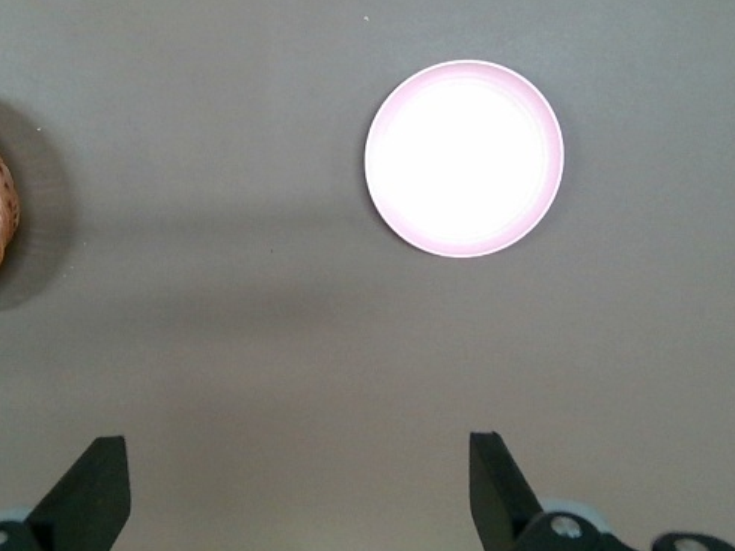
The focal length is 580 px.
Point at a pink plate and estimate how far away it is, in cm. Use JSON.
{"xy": [464, 141], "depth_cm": 58.6}
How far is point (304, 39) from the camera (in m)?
0.59
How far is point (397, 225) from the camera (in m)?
0.60
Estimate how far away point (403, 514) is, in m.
0.67
